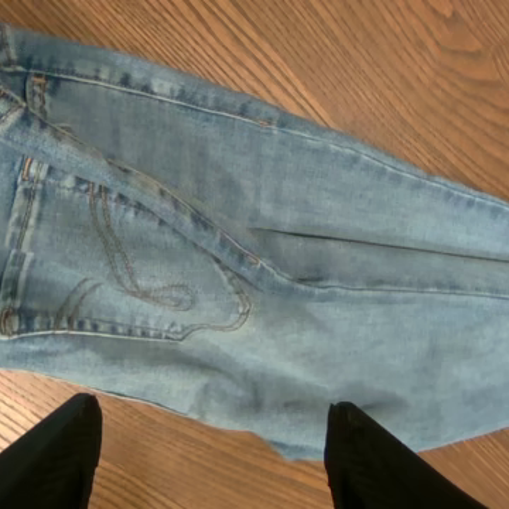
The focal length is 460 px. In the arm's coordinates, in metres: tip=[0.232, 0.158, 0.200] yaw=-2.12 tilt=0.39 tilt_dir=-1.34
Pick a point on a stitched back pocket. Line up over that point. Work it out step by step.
Stitched back pocket: at (106, 276)
Spot straight below the gripper: (123, 254)
Error right in the picture ≈ -0.011 m
Error up in the picture ≈ -0.013 m
Picture right, in the arm's axes = (cos(yaw), sin(yaw)) = (cos(-2.12), sin(-2.12)) = (-0.522, -0.853)
Picture up, in the arm's axes = (-sin(yaw), cos(yaw)) = (0.853, -0.522)
Move = error right × picture right + error up × picture up = -0.011 × (-0.522, -0.853) + (-0.013) × (0.853, -0.522) = (-0.005, 0.016) m
Target = tip + move = (0.232, 0.158) + (-0.005, 0.016) = (0.227, 0.174) m
Distance to move = √((-0.005)² + 0.016²) = 0.017 m
Lined up to begin with (within 0.02 m)? 0.017 < 0.02, so yes
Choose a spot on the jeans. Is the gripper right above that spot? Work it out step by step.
Jeans: at (53, 212)
Spot straight below the gripper: (123, 254)
Error right in the picture ≈ -0.040 m
Error up in the picture ≈ 0.026 m
Picture right, in the arm's axes = (cos(yaw), sin(yaw)) = (cos(-2.12), sin(-2.12)) = (-0.522, -0.853)
Picture up, in the arm's axes = (-sin(yaw), cos(yaw)) = (0.853, -0.522)
Move = error right × picture right + error up × picture up = -0.040 × (-0.522, -0.853) + 0.026 × (0.853, -0.522) = (0.043, 0.021) m
Target = tip + move = (0.232, 0.158) + (0.043, 0.021) = (0.275, 0.179) m
Distance to move = √(0.043² + 0.021²) = 0.048 m
Lined up (within 0.02 m)? 0.048 ≥ 0.02, so no
